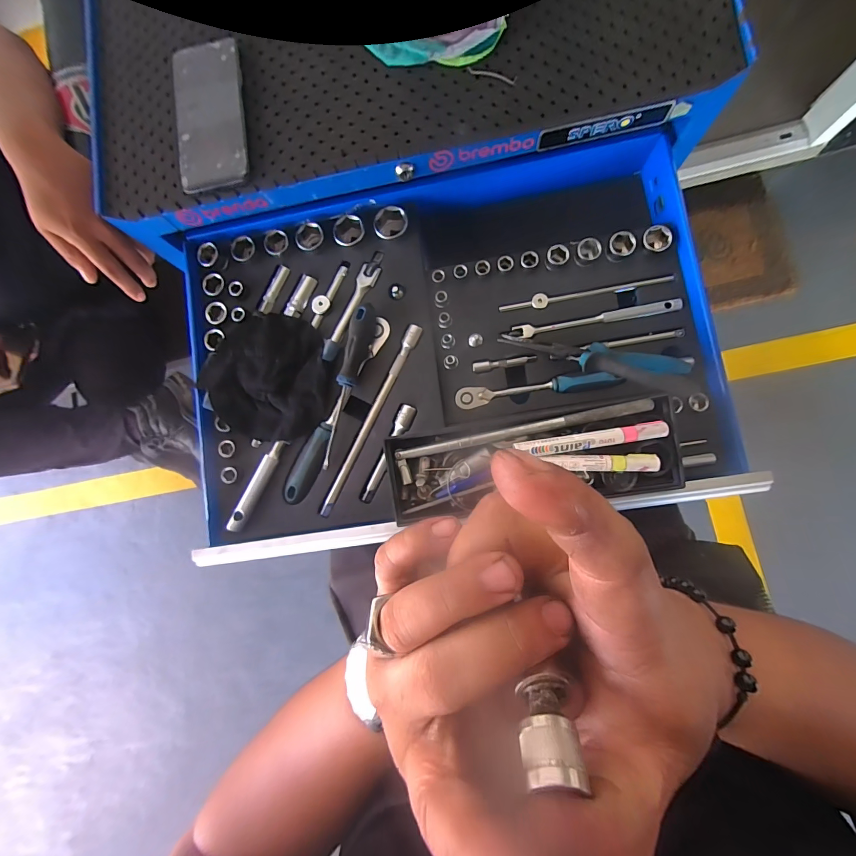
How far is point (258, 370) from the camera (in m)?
0.427
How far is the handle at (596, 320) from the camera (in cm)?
41.7
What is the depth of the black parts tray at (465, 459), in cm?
36.7
